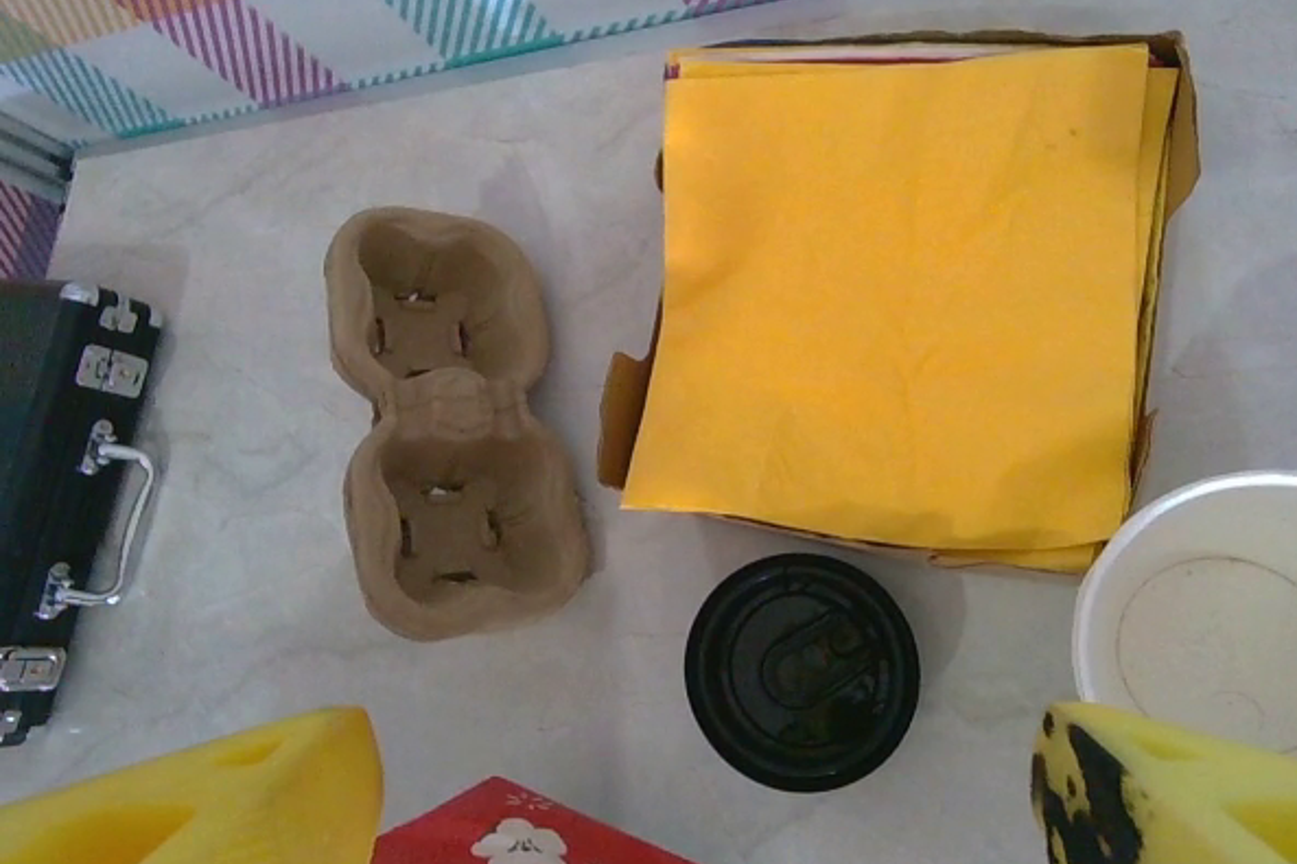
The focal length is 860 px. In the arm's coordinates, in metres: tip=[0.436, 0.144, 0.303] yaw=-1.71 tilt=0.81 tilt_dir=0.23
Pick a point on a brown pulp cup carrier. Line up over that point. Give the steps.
Brown pulp cup carrier: at (469, 543)
Going straight down, the gripper lands at: (958, 693)
Gap right in the image ~ -0.226 m
Gap up in the image ~ 0.073 m
Image right, in the arm's axes = (cos(yaw), sin(yaw)) = (cos(-1.71), sin(-1.71)) = (-0.139, -0.990)
Image up, in the arm's axes = (-sin(yaw), cos(yaw)) = (0.990, -0.139)
Move = gap right * image right + gap up * image up = -0.226 * (-0.139, -0.990) + 0.073 * (0.990, -0.139) = (0.104, 0.214) m
New position = tip + move = (0.436, 0.144) + (0.104, 0.214) = (0.540, 0.358) m
Distance to move = sqrt(0.104**2 + 0.214**2) = 0.238 m
Lined up already (within 0.02 m)? 0.238 >= 0.02, so no
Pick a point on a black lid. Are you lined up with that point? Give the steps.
Black lid: at (799, 652)
Going straight down, the gripper lands at: (958, 693)
Gap right in the image ~ -0.059 m
Gap up in the image ~ 0.017 m
Image right, in the arm's axes = (cos(yaw), sin(yaw)) = (cos(-1.71), sin(-1.71)) = (-0.139, -0.990)
Image up, in the arm's axes = (-sin(yaw), cos(yaw)) = (0.990, -0.139)
Move = gap right * image right + gap up * image up = -0.059 * (-0.139, -0.990) + 0.017 * (0.990, -0.139) = (0.025, 0.056) m
New position = tip + move = (0.436, 0.144) + (0.025, 0.056) = (0.461, 0.200) m
Distance to move = sqrt(0.025**2 + 0.056**2) = 0.061 m
Lined up (within 0.02 m)? 0.061 >= 0.02, so no
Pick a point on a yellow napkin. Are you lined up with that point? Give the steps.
Yellow napkin: at (897, 353)
Going straight down, the gripper lands at: (958, 693)
Gap right in the image ~ -0.008 m
Gap up in the image ~ 0.134 m
Image right, in the arm's axes = (cos(yaw), sin(yaw)) = (cos(-1.71), sin(-1.71)) = (-0.139, -0.990)
Image up, in the arm's axes = (-sin(yaw), cos(yaw)) = (0.990, -0.139)
Move = gap right * image right + gap up * image up = -0.008 * (-0.139, -0.990) + 0.134 * (0.990, -0.139) = (0.134, -0.011) m
New position = tip + move = (0.436, 0.144) + (0.134, -0.011) = (0.570, 0.133) m
Distance to move = sqrt(0.134**2 + (-0.011)**2) = 0.134 m
Lined up (within 0.02 m)? 0.134 >= 0.02, so no
